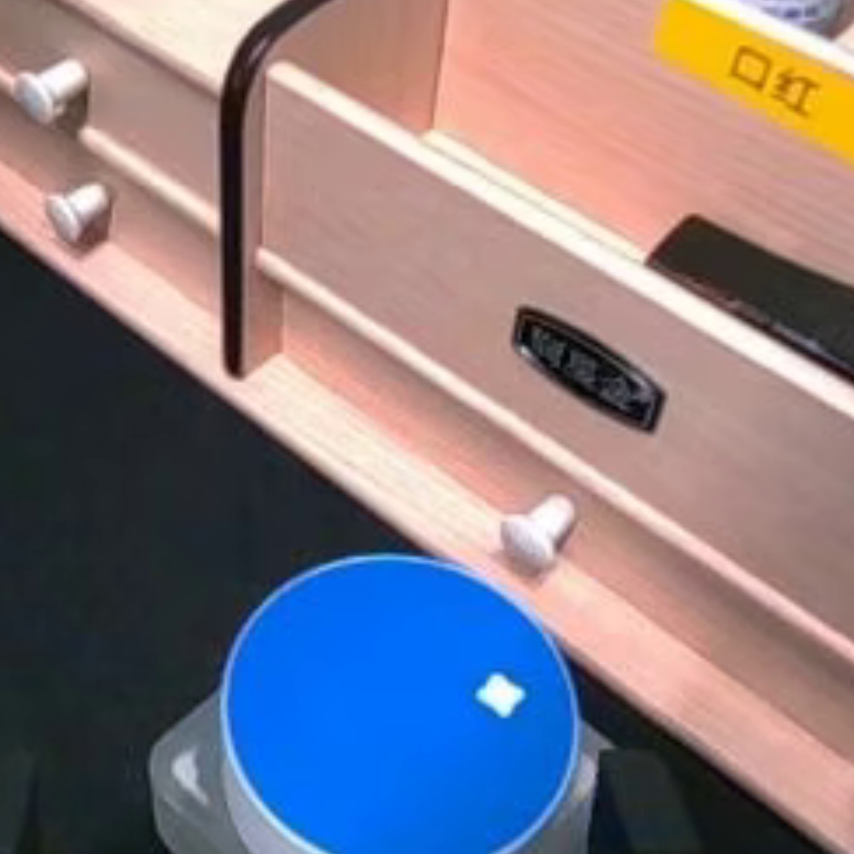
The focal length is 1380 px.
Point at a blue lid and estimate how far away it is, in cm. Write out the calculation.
Pixel: (397, 705)
Endpoints: (225, 715), (575, 715)
Apparent size = 575 - 225 = 350 px
Real size ≈ 5.2 cm
Depth = focal length * real size / apparent size = 1380 * 5.2 / 350 = 20.5 cm
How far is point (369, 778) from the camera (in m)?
0.198
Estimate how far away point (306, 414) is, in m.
0.310
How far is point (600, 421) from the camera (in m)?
0.242
